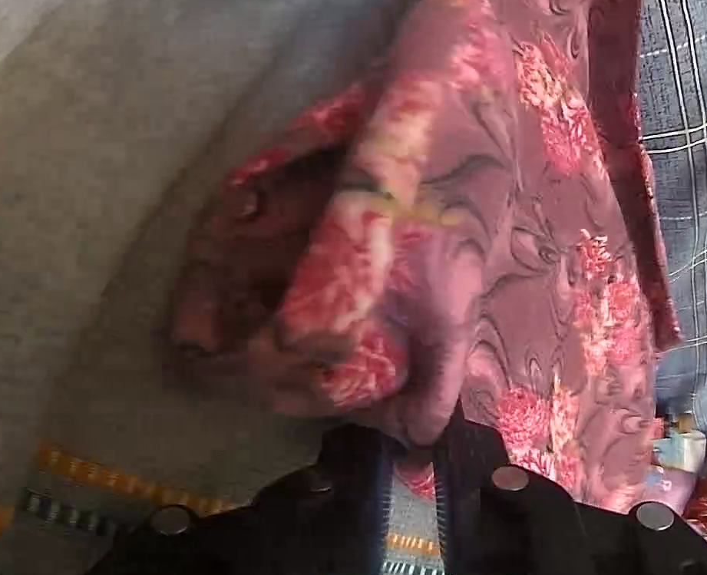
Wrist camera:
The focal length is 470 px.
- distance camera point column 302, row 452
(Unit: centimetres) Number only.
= 10.1
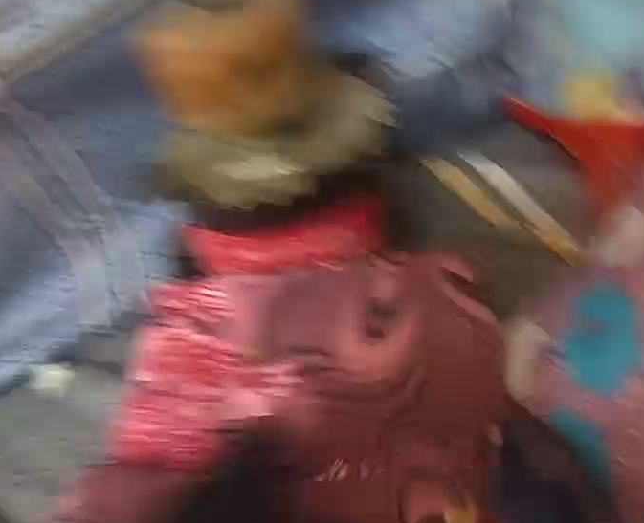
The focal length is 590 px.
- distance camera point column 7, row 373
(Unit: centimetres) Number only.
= 15.9
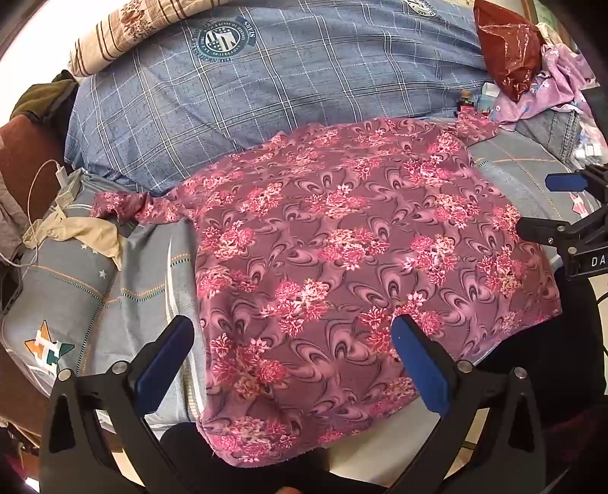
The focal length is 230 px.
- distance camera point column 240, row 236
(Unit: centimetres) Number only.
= 27.7
